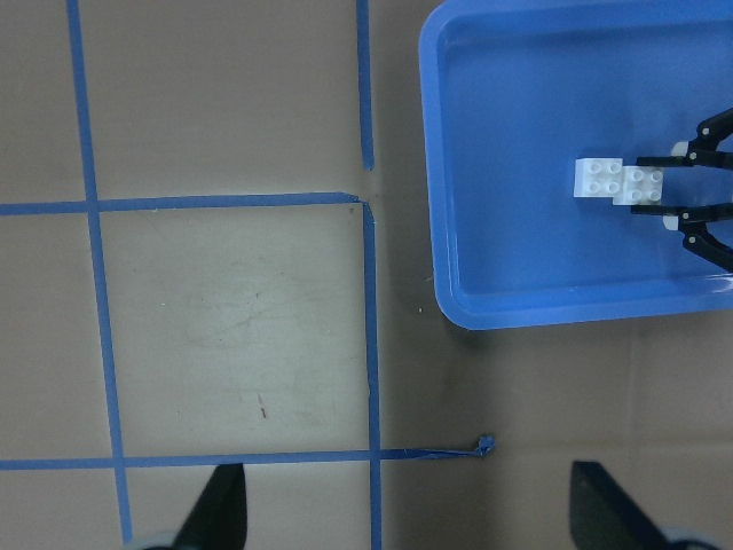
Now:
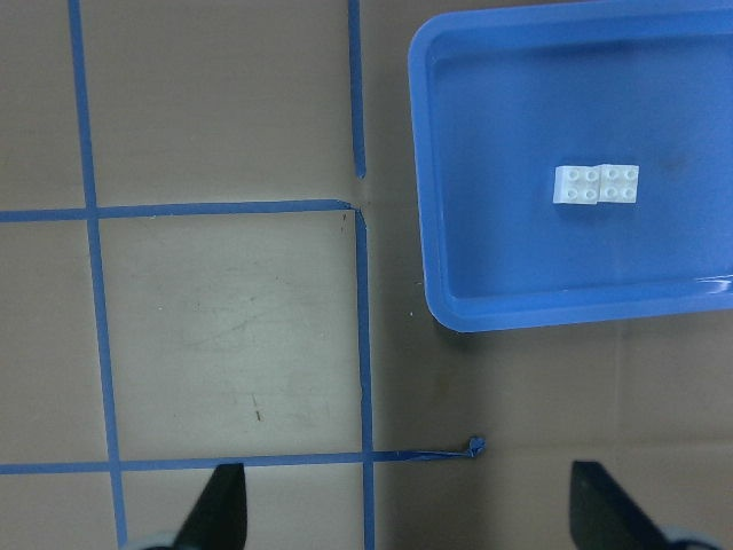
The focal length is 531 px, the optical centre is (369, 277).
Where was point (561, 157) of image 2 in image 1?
[581, 149]
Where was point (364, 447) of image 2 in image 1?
[371, 445]
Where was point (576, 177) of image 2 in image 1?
[598, 169]
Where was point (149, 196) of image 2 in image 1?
[150, 188]
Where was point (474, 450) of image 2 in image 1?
[483, 449]
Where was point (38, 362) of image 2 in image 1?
[40, 358]
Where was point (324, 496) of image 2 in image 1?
[331, 494]
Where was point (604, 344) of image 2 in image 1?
[619, 342]
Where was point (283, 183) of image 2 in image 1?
[288, 176]
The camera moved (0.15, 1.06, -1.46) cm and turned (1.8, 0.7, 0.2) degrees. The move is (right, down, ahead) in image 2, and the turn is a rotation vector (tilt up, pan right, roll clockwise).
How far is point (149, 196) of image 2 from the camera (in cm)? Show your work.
Same point in image 1: (150, 188)
Lens distortion: small
Corrected for the turn = (150, 188) rotated by (-1.8, -0.7, -0.2) degrees = (143, 205)
Shift in y = 205 − 196 = 9 px, too small to triangulate
Depth ≈ 47.5 cm
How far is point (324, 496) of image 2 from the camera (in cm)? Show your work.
Same point in image 1: (331, 494)
Lens distortion: small
Corrected for the turn = (331, 494) rotated by (-1.8, -0.7, -0.2) degrees = (325, 514)
Shift in y = 514 − 496 = 18 px
Pixels from centre = 514 − 277 = 237 px
Depth = (focal length × move down − pixels from centre × move ahead) / shift = (531 × 1.06 − 237 × (-1.46)) / 18 = (562.86 − (-346.02)) / 18 = 908.88 / 18 = 50.5 cm
